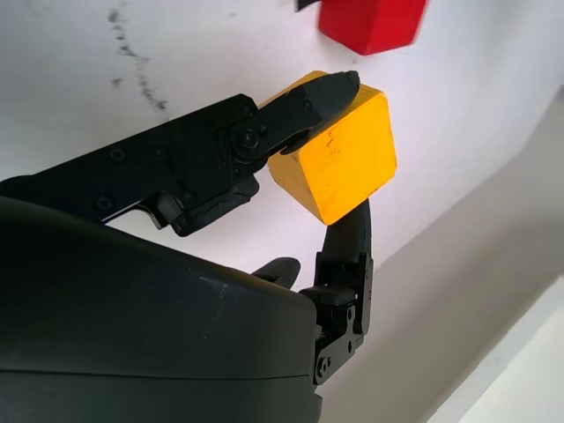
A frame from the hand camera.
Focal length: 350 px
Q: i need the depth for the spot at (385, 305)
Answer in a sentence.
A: From where the picture was taken, the spot at (385, 305) is about 707mm away.
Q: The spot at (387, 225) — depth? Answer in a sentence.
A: The distance from the camera to the spot at (387, 225) is 562mm.
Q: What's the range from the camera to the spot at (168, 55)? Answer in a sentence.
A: By my estimate, the spot at (168, 55) is 184mm from the camera.
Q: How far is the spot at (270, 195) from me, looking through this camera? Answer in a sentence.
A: The range from the camera to the spot at (270, 195) is 325mm.
